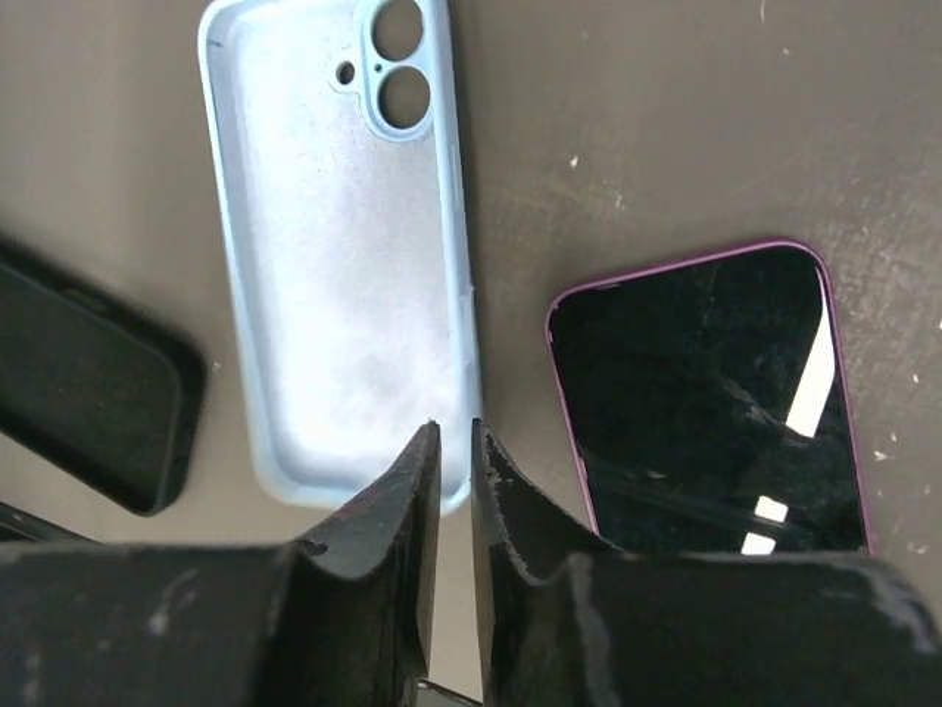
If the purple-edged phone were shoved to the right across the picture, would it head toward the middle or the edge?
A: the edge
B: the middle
A
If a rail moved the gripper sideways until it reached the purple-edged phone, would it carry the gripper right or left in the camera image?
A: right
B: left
A
